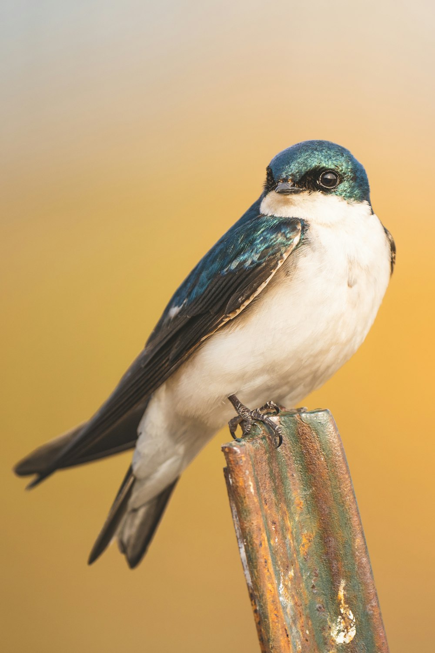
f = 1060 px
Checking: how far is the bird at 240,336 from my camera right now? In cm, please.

27.7 cm or so.

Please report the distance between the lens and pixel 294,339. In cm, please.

Roughly 27.0 cm.

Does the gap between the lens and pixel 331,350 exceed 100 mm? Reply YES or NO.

YES

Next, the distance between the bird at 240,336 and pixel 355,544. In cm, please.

Just about 7.1 cm.

